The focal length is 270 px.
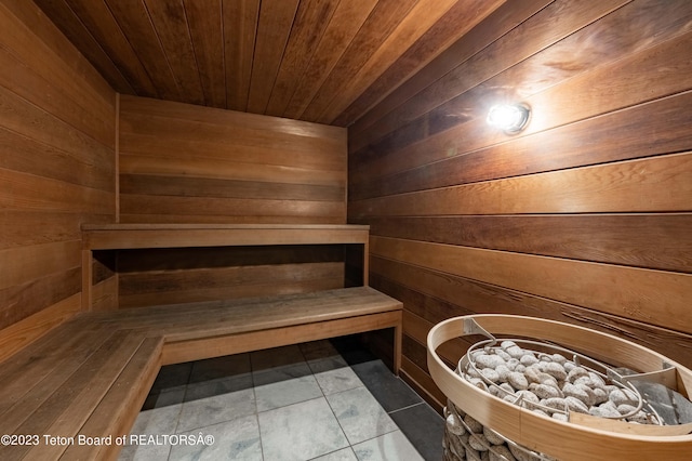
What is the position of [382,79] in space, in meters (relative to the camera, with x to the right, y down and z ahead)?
(0.23, -0.96, 1.72)

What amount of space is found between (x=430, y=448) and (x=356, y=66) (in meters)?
2.05

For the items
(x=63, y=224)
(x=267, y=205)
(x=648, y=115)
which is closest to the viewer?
(x=648, y=115)

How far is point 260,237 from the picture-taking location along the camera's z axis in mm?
1879

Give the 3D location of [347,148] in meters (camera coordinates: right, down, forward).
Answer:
(0.02, -0.77, 2.55)

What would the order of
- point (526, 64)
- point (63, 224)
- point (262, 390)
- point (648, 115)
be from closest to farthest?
point (648, 115) < point (526, 64) < point (63, 224) < point (262, 390)

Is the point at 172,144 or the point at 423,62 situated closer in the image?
the point at 423,62

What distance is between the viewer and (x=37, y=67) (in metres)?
1.12

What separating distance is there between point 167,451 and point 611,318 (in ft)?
6.16

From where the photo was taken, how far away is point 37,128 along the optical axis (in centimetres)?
112

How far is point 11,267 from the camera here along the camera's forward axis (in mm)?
997

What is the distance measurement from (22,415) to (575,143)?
1.90 meters

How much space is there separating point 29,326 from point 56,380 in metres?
0.37

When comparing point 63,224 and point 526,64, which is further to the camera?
point 63,224

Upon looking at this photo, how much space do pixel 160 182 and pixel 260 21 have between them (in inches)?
54.4

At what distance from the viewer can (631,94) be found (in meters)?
0.78

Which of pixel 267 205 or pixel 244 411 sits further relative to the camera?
pixel 267 205

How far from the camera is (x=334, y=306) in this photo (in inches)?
70.3

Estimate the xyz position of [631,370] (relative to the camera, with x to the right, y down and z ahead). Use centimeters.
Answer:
(81, 40, 76)

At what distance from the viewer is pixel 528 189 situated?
1056 millimetres

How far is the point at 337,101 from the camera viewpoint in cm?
201

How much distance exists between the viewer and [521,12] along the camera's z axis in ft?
3.47

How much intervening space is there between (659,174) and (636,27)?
0.43 metres
